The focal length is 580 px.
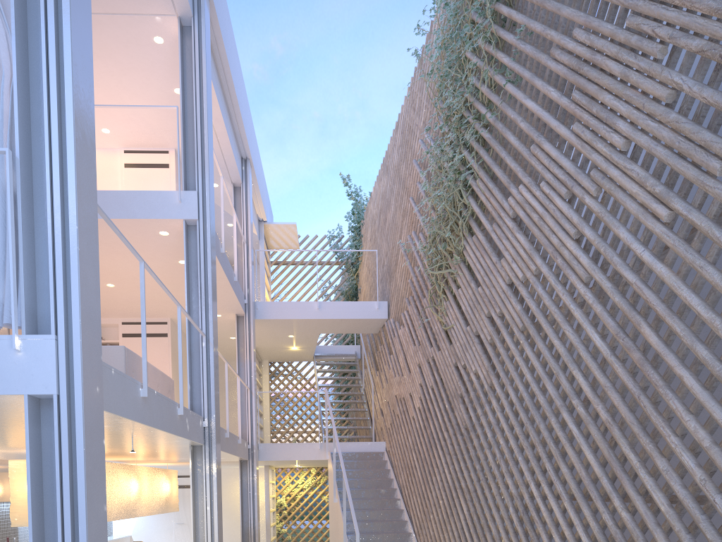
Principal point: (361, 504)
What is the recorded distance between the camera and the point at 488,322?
2.97 metres

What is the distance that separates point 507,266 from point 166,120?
10.6 ft

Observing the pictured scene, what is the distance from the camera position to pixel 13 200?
1.58 m

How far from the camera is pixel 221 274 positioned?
4321 mm

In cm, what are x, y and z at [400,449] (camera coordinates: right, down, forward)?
(34, -47, 501)

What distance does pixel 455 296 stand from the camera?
363 cm

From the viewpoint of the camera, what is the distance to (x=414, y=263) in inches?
183

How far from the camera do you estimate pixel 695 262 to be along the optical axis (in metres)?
1.53

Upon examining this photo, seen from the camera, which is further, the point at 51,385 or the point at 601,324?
the point at 601,324

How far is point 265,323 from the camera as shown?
560cm

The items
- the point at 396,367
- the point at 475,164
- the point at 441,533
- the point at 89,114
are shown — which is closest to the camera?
the point at 89,114

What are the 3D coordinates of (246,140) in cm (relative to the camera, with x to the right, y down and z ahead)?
(-98, -312, 499)

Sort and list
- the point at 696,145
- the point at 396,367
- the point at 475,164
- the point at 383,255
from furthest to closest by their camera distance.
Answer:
the point at 383,255 > the point at 396,367 > the point at 475,164 > the point at 696,145

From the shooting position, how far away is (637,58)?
175 centimetres

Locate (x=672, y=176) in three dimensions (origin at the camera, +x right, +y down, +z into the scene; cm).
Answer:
(91, -96, 170)

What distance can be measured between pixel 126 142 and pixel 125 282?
119 centimetres

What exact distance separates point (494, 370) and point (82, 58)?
7.05 feet

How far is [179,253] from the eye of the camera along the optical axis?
392 cm

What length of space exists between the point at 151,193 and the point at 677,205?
2.96 meters

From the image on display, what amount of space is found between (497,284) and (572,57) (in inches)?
36.1

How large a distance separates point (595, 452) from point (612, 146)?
39.9 inches

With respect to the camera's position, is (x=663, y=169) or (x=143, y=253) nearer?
(x=663, y=169)

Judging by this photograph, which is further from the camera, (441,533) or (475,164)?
(441,533)
